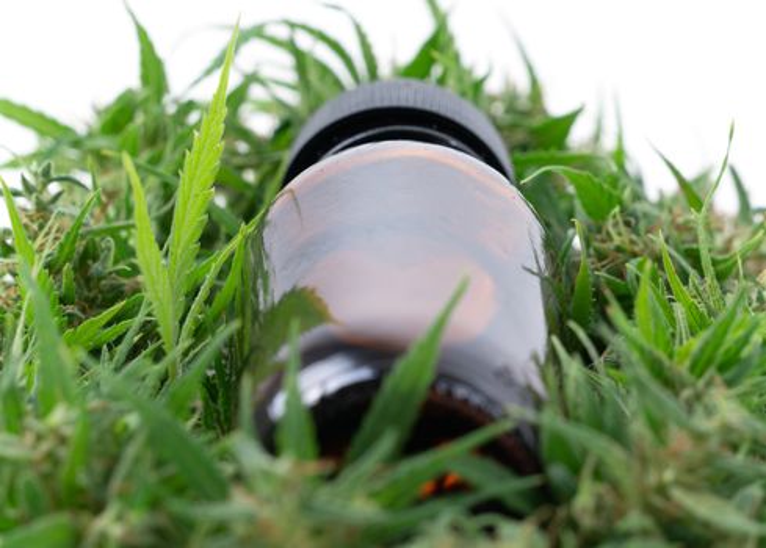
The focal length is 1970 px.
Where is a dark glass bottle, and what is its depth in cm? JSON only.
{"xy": [404, 265], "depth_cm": 35.8}
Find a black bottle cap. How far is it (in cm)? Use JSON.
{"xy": [398, 124], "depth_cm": 44.0}
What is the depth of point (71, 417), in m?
0.33
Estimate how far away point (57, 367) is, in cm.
33.9
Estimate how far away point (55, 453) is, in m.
0.33
